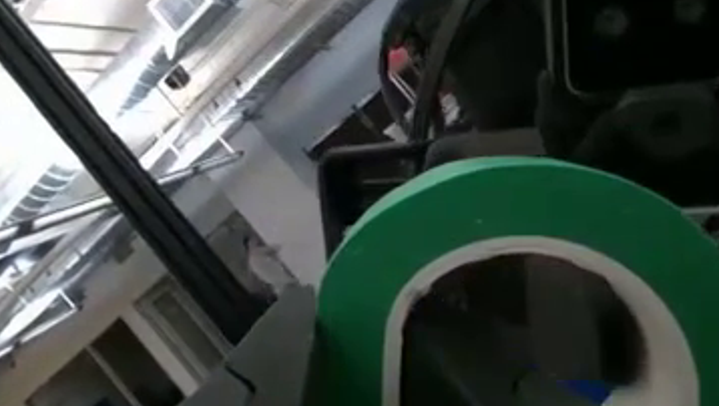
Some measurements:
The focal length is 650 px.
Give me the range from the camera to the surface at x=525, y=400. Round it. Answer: around 7 cm
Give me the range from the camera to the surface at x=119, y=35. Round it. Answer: around 406 cm
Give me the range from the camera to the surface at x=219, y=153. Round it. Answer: around 546 cm
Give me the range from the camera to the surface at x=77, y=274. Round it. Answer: around 523 cm
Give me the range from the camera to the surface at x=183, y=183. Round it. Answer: around 542 cm
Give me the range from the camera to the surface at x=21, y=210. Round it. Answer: around 430 cm
